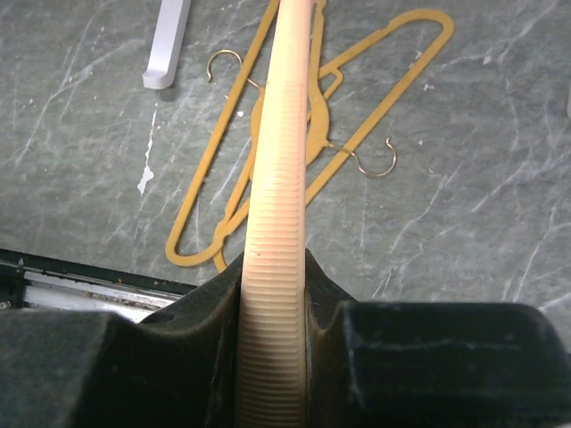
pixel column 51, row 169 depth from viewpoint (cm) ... 48.0
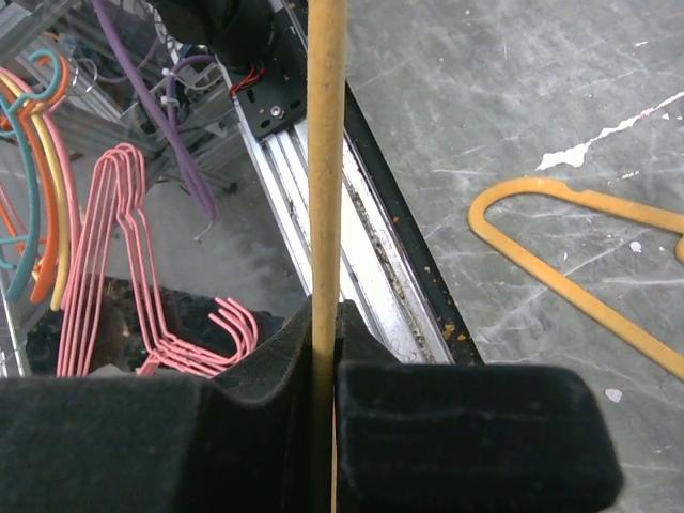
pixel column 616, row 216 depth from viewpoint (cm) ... 30.5
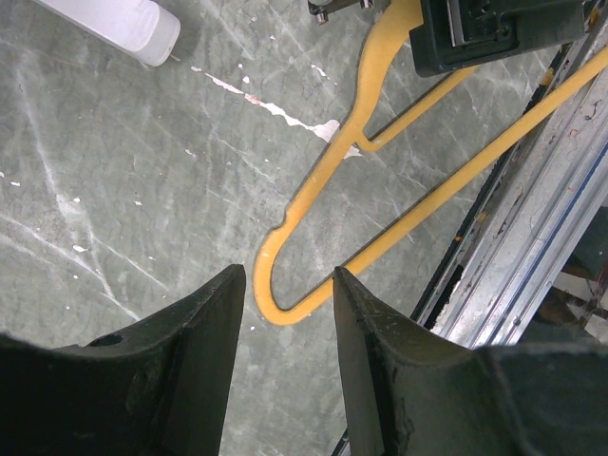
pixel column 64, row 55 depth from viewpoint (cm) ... 21.3
